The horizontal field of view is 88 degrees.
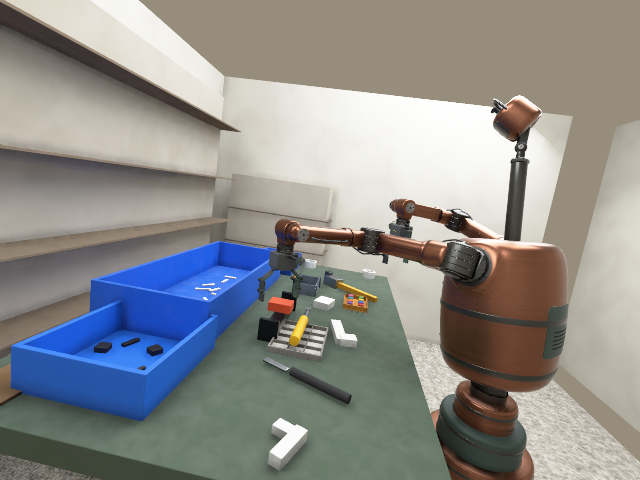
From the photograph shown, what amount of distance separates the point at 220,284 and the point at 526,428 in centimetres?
213.1

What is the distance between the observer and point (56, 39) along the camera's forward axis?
3.820 feet

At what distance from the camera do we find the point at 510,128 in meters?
1.123

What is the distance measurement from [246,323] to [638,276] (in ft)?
9.582

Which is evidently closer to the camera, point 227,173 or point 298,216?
point 298,216

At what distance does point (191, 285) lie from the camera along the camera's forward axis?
5.189 feet

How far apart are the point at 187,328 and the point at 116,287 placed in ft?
0.860

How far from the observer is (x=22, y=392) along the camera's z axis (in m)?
0.742

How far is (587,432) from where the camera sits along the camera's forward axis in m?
2.191

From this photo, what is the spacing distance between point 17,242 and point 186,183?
1.238m

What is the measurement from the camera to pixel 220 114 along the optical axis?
9.018 feet

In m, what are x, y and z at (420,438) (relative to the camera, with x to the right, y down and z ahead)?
(0.239, 0.471, 0.789)

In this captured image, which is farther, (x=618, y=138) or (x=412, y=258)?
(x=618, y=138)

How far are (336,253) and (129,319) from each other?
7.670ft

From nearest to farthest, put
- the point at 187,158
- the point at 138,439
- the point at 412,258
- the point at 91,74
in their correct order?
the point at 138,439 → the point at 412,258 → the point at 91,74 → the point at 187,158

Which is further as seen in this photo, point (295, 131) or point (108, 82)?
point (295, 131)

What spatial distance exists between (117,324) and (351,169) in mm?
2479

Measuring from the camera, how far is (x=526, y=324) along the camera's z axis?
3.282 ft

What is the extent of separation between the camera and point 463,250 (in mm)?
1030

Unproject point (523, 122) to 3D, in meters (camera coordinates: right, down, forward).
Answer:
(0.669, -0.386, 1.093)

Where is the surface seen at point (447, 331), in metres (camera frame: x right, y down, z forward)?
(0.448, 0.321, 1.168)

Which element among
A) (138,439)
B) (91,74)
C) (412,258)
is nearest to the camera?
(138,439)

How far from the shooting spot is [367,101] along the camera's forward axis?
3051 millimetres
